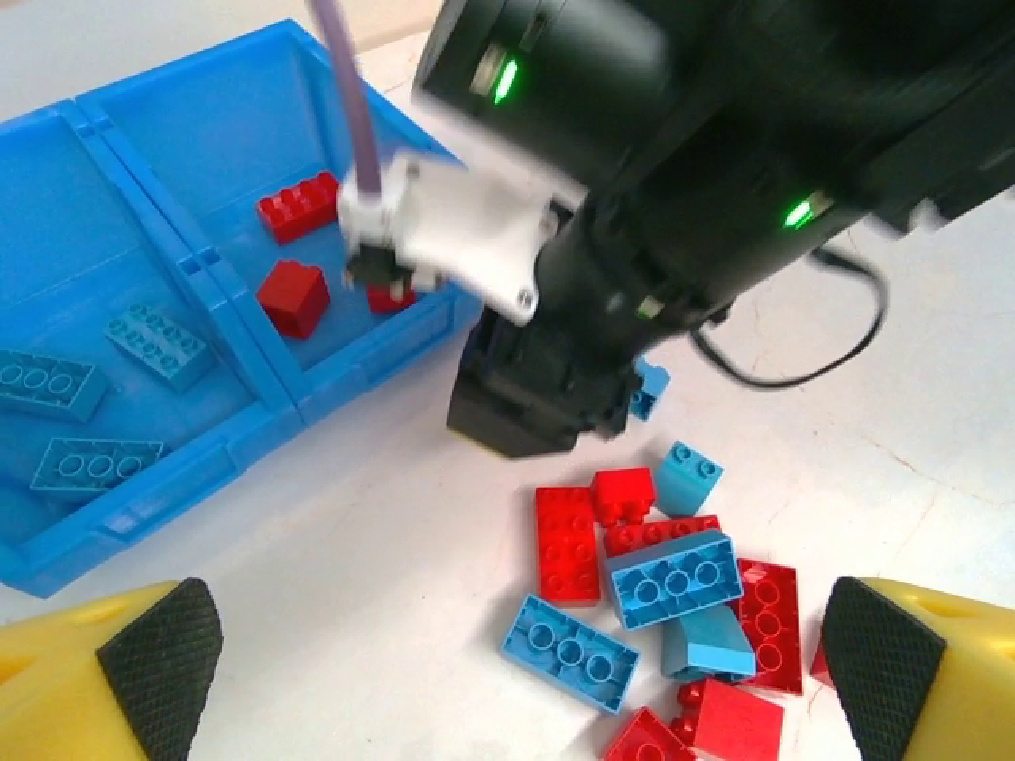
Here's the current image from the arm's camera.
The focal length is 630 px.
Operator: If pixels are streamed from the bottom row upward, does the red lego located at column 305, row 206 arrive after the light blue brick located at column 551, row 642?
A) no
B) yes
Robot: B)
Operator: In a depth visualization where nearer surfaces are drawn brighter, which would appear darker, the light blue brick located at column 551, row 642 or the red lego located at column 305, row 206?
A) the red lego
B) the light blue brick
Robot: A)
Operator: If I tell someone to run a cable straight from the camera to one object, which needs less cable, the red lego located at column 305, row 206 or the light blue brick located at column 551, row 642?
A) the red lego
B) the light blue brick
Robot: B)
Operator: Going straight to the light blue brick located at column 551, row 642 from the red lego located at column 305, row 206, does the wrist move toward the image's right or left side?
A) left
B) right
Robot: B)
